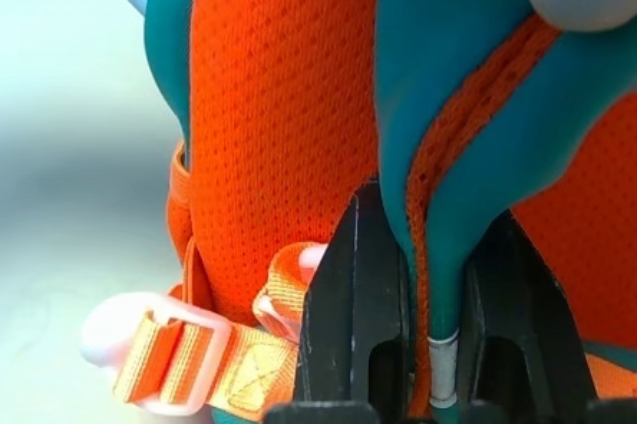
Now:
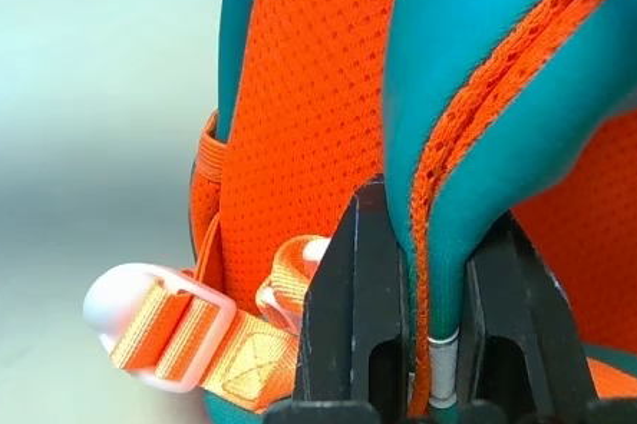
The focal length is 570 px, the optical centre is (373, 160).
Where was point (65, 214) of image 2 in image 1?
[61, 223]
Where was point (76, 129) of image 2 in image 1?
[68, 136]
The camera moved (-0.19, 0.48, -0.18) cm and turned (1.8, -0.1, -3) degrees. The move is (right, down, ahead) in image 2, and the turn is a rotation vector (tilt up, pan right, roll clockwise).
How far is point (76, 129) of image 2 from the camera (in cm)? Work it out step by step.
Match in image 1: (68, 136)
Lens distortion: small
Without the rotation = (68, 136) rotated by (-1.8, 0.1, 3) degrees = (71, 138)
Parallax in y = 138 - 129 = 9 px, too small to triangulate
Estimated depth ≈ 32.6 cm
